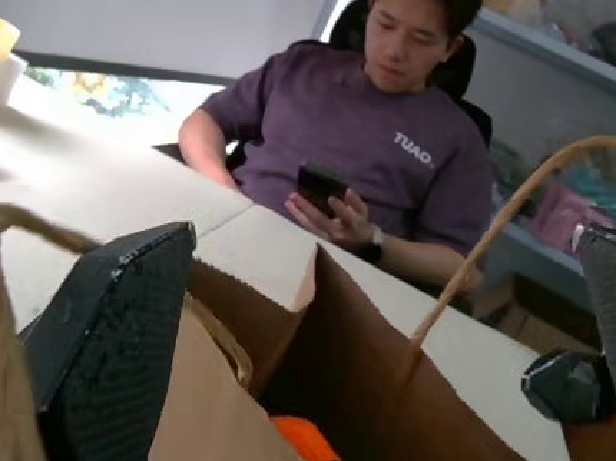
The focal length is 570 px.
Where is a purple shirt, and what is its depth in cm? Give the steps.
Location: (408, 151)
Edge pixels: (208, 112), (490, 170)
Apparent span = √((490 − 208)² + (170 − 112)²) = 288 px
Real span ≈ 54.9 cm
Distance from the camera = focal length × real span / apparent span = 570 × 54.9 / 288 = 108.7 cm
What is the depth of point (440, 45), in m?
0.990
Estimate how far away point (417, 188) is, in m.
1.027
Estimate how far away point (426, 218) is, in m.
1.041
